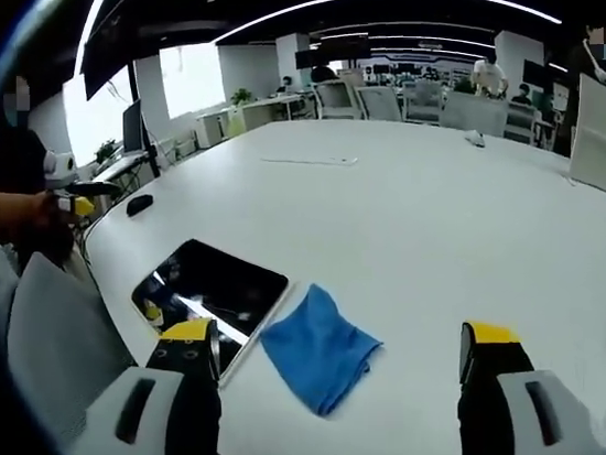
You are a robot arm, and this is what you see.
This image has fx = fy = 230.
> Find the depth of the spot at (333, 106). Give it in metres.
2.012
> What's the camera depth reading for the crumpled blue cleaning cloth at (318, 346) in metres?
0.188
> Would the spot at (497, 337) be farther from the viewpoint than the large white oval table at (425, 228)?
nope
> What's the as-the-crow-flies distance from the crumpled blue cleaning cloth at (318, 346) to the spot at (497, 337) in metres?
0.152
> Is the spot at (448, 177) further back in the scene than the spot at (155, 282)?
yep
